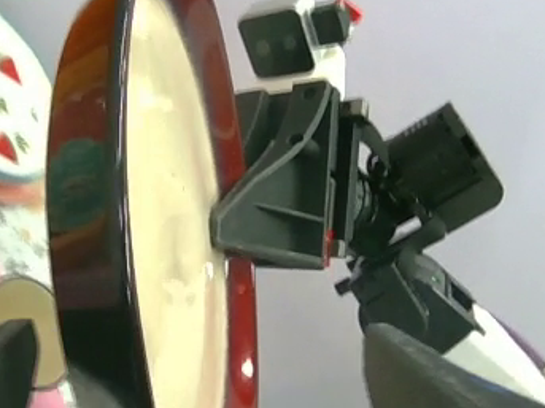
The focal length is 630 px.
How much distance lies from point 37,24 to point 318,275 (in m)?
0.46

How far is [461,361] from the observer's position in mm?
409

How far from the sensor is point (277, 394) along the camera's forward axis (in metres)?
0.80

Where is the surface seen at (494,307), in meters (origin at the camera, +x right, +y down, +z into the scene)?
(0.244, 0.115, 0.707)

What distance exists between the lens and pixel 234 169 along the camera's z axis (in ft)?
1.00

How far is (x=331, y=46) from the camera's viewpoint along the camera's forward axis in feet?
1.25

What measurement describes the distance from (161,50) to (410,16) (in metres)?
0.50

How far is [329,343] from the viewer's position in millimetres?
765

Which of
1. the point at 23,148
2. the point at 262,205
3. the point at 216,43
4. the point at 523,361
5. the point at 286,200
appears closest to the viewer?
the point at 216,43

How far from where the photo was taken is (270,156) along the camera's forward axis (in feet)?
1.03

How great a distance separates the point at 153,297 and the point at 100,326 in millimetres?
89

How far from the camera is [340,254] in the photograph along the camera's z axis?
338 millimetres

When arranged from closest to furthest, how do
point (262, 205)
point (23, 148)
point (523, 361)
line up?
point (262, 205)
point (523, 361)
point (23, 148)

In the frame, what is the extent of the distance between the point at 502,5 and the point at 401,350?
59.7 cm

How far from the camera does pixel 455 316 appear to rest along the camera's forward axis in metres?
0.41

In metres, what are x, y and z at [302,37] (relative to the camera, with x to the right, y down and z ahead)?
(0.016, -0.094, 0.368)

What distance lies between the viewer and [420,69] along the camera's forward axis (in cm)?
67.5

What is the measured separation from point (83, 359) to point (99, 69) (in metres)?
0.06

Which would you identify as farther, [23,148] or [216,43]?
[23,148]

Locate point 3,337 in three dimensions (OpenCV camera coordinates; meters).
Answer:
(-0.056, 0.028, 0.123)

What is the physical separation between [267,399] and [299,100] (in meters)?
0.56

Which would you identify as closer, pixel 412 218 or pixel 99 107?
pixel 99 107

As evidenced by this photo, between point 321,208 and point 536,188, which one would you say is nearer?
point 321,208
